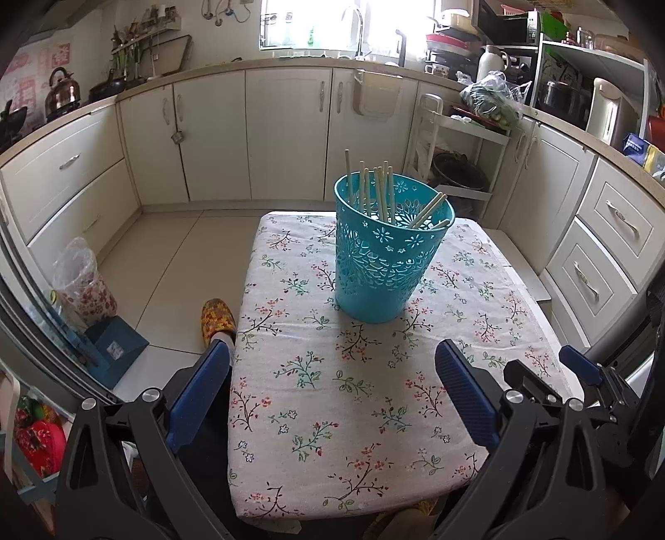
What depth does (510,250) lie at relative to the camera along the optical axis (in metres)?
0.785

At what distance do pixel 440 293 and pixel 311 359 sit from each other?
0.227 meters

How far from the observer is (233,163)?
110.4 centimetres

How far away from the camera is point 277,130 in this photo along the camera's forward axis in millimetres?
1008

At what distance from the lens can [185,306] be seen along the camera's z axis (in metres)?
0.823

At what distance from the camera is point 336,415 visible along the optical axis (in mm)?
233

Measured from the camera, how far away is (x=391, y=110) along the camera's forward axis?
0.861 metres

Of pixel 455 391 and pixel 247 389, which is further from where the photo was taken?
pixel 247 389

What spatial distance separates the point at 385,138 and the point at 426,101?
275mm

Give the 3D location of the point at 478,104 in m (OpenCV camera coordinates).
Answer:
(0.558, -0.628, 0.699)

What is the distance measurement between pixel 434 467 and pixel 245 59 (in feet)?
6.174

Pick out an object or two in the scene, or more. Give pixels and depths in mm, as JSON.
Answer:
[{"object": "teal perforated basket", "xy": [384, 258], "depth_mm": 243}, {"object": "floral tablecloth", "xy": [332, 386], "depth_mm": 258}]

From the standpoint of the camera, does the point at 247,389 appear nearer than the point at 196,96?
Yes

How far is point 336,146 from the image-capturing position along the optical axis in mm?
1070

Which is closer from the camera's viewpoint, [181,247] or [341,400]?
[341,400]

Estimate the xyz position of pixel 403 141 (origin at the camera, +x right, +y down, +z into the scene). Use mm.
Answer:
(336, -591, 1043)

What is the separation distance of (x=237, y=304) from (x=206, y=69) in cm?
102.7

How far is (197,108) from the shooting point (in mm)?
885
